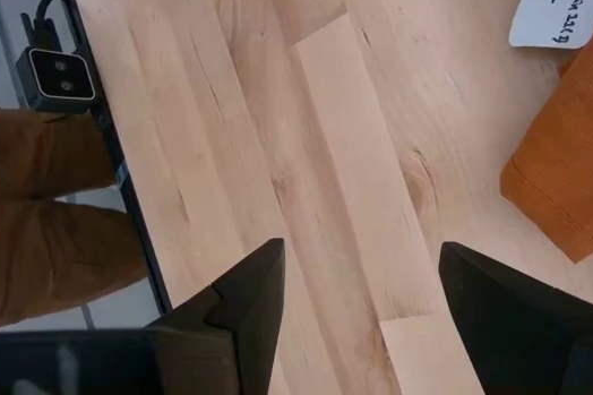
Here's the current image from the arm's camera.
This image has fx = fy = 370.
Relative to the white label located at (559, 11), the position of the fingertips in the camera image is lower.
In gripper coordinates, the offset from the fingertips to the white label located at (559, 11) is 96 mm to the right, 75 mm up and 87 mm forward.
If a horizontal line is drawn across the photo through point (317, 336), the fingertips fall above it.
